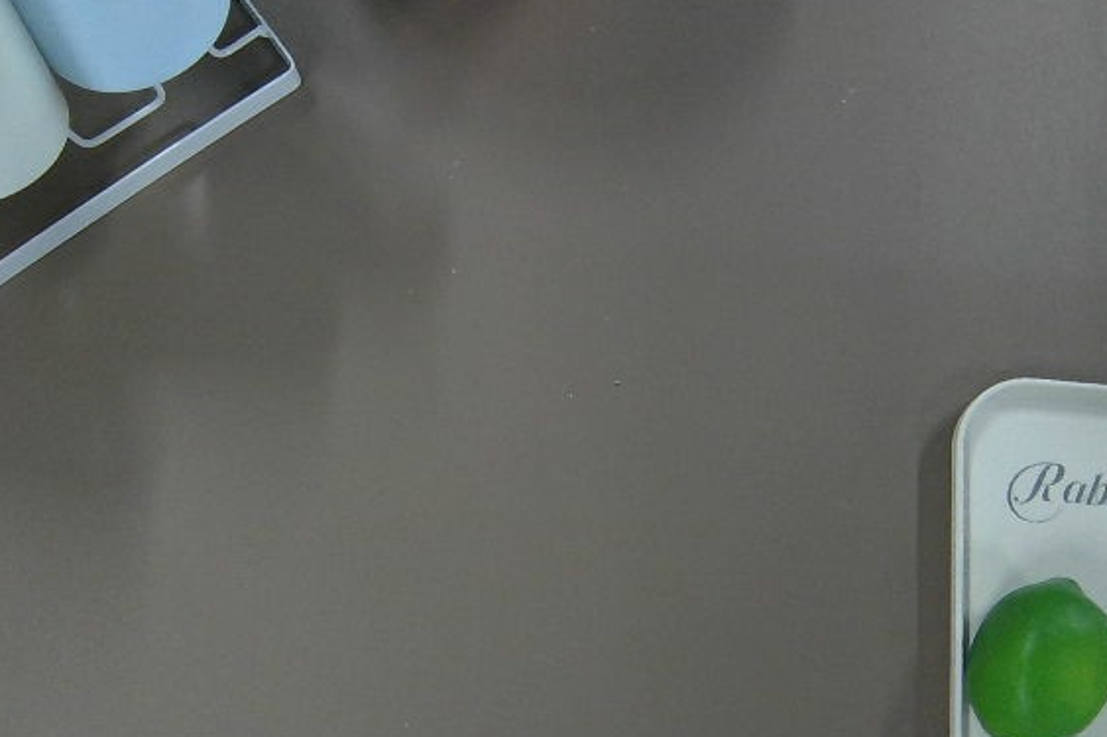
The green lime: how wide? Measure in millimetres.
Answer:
65 millimeters
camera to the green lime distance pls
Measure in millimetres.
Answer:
353 millimeters
